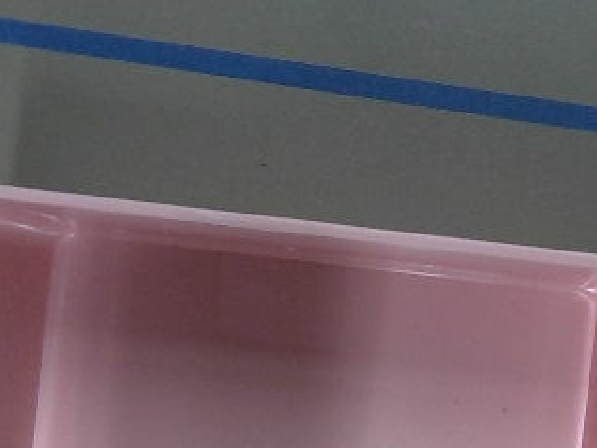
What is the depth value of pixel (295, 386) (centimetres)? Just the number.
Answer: 35.6
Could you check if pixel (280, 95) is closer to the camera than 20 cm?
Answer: no
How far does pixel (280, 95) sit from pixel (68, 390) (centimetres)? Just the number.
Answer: 14.8
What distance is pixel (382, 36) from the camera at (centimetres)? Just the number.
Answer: 36.3
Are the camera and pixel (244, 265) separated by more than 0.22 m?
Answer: yes
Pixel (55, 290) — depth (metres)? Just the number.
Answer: 0.369
